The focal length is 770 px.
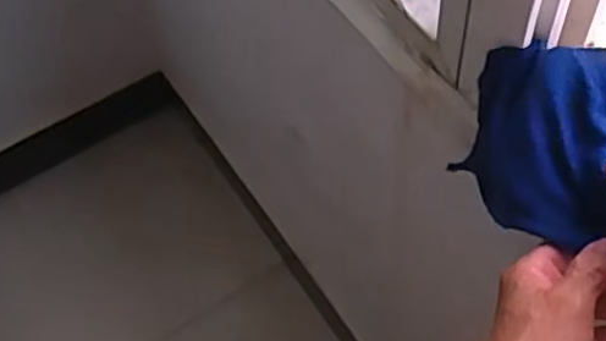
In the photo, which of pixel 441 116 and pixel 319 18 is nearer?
pixel 441 116

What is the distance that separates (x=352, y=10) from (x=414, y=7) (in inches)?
2.62

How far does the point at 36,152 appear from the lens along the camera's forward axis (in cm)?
148.3

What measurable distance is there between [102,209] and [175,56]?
0.310m

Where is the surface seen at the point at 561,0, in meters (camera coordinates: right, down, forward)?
(0.157, -0.103, 0.450)

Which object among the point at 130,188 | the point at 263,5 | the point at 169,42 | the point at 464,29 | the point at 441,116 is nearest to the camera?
the point at 464,29

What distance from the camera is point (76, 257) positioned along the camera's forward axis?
1.350 metres

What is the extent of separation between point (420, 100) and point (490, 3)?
0.133 m

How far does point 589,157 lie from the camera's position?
42.7cm

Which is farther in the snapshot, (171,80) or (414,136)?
(171,80)

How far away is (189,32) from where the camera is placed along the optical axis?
3.905 ft

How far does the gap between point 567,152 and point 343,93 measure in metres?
0.308

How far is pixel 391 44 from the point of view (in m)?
0.596

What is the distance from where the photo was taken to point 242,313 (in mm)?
1359

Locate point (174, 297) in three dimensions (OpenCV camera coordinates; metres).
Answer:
(-0.218, 0.215, 1.354)

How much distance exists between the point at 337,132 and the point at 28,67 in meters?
0.855

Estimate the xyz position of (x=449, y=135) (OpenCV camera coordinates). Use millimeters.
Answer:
(113, -27, 584)

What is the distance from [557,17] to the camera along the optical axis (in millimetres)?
464

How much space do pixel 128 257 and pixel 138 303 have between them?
82 mm

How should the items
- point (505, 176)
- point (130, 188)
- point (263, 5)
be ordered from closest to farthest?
point (505, 176) < point (263, 5) < point (130, 188)

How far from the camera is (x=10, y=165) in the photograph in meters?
1.460

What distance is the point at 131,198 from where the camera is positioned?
1.438 m
